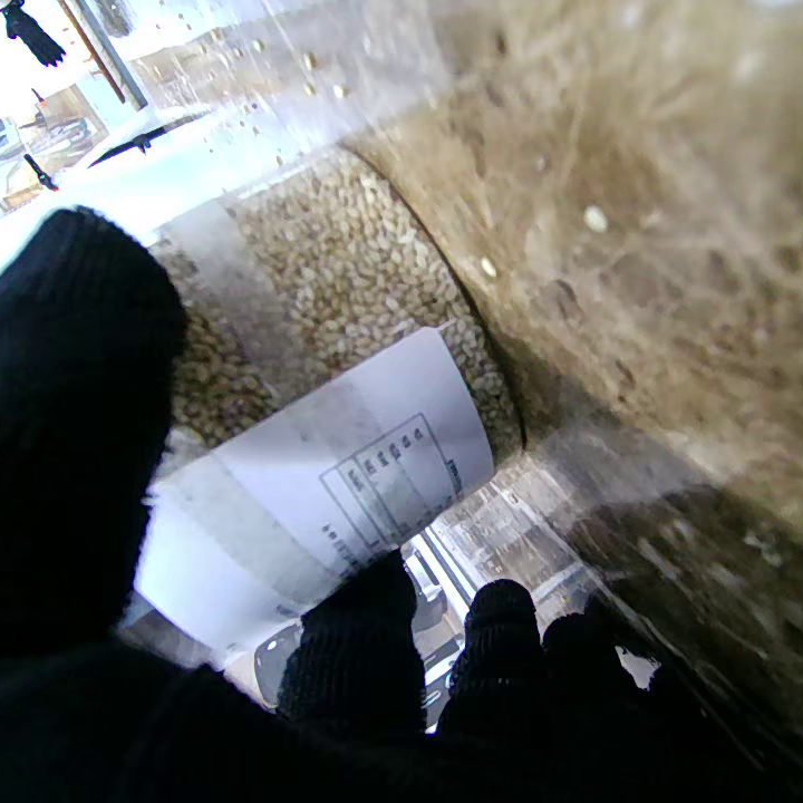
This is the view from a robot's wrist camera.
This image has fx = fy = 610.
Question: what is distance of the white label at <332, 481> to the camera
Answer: Somewhere near 10 centimetres.

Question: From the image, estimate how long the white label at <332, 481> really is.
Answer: About 6 centimetres.

